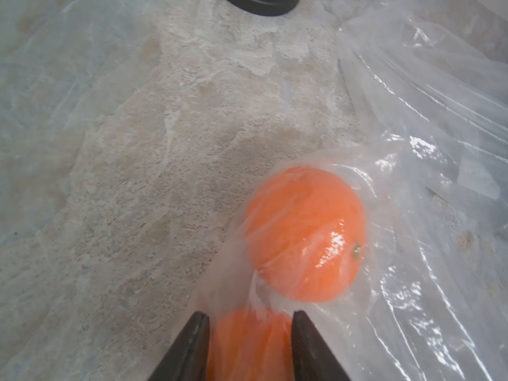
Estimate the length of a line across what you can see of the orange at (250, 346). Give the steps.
Physical size ≈ 2.8 cm
Edges: (209, 346), (290, 346)
Size in the image = 290 - 209 = 81 px
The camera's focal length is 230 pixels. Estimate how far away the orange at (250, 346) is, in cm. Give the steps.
Depth = focal length · physical size / size in the image = 230 · 2.8 / 81 = 8.0 cm
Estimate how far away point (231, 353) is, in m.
0.077
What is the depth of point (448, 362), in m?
0.194
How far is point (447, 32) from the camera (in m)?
0.325
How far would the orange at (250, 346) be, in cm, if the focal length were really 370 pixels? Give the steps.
Depth = focal length · physical size / size in the image = 370 · 2.8 / 81 = 12.8 cm
